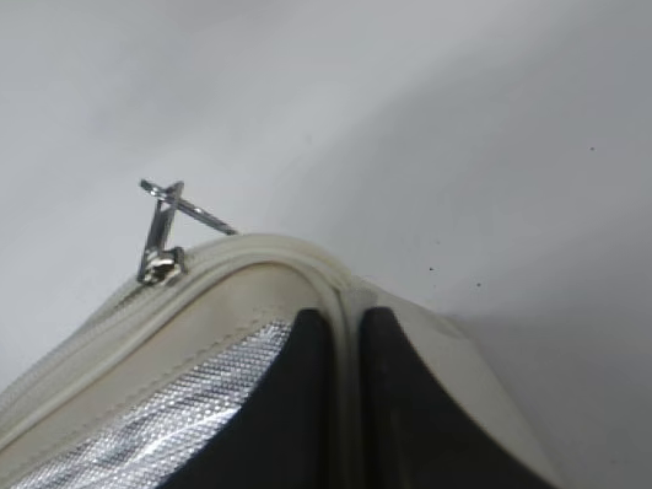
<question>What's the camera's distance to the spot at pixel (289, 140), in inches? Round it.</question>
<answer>The camera is 11 in from the spot at pixel (289, 140).</answer>
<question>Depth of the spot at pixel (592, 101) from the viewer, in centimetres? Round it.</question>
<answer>Estimated at 23 cm.</answer>
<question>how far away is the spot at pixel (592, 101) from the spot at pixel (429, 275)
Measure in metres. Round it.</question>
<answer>Around 0.09 m.</answer>
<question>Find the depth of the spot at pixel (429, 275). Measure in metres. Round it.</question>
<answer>Its depth is about 0.24 m.</answer>
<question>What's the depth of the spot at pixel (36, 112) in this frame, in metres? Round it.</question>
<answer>The camera is 0.38 m from the spot at pixel (36, 112).</answer>
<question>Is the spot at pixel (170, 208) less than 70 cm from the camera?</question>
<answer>yes</answer>
